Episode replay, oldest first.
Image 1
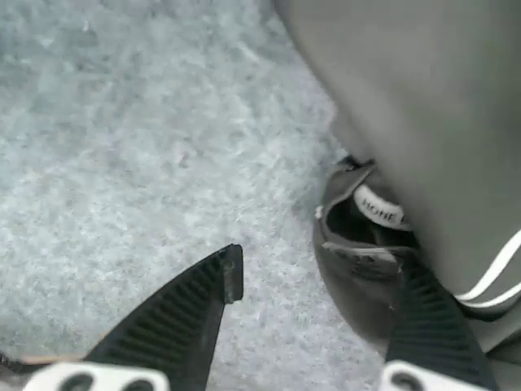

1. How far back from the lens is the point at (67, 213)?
15.6 centimeters
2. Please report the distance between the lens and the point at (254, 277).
17.0 centimeters
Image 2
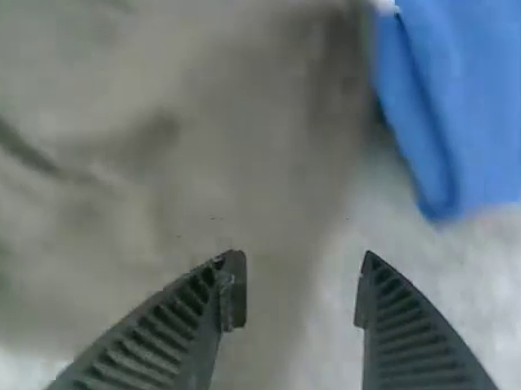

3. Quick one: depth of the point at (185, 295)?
11.4 centimeters
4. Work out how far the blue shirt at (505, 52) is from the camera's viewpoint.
16.7 centimeters
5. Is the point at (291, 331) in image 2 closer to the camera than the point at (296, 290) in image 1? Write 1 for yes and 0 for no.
0
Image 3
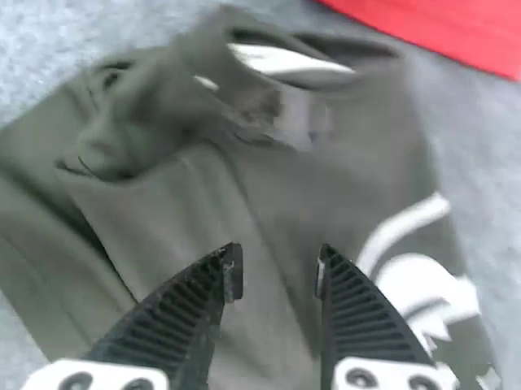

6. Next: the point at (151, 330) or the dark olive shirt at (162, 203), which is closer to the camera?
the point at (151, 330)
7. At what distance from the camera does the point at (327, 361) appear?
8.1 centimeters
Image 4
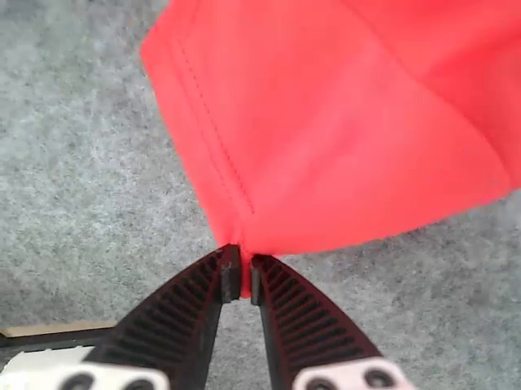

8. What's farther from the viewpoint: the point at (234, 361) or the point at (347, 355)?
the point at (234, 361)
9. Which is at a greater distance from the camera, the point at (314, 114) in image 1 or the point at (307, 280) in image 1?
the point at (307, 280) in image 1
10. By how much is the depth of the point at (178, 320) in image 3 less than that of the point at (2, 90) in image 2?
8.9 centimeters
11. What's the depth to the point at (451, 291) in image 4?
18.4 centimeters
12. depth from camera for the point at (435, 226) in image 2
20.4 centimeters
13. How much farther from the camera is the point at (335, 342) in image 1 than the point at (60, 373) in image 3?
11.7 centimeters
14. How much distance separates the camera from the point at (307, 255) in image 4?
17.4 centimeters
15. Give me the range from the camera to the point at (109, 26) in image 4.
13.5 centimeters
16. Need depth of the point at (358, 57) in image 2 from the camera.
18.4 centimeters
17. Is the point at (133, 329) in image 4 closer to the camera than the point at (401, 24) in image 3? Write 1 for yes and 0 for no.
1
